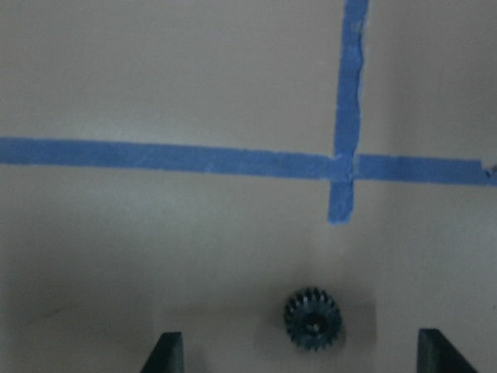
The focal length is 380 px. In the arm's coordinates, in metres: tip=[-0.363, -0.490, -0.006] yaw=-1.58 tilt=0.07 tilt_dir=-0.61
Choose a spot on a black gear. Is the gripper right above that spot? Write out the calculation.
Black gear: at (312, 316)
Spot straight below the gripper: (297, 339)
Gap right in the picture: about 0.005 m
Gap up in the picture: about 0.012 m
Picture right, in the arm's axes = (cos(yaw), sin(yaw)) = (cos(-1.58), sin(-1.58)) = (-0.009, -1.000)
Picture up, in the arm's axes = (-sin(yaw), cos(yaw)) = (1.000, -0.009)
Move = gap right * picture right + gap up * picture up = 0.005 * (-0.009, -1.000) + 0.012 * (1.000, -0.009) = (0.012, -0.005) m
New position = tip + move = (-0.363, -0.490) + (0.012, -0.005) = (-0.351, -0.495) m
Length of the move = sqrt(0.012^2 + (-0.005)^2) = 0.013 m
Lined up (within 0.02 m)? 0.013 < 0.02, so yes
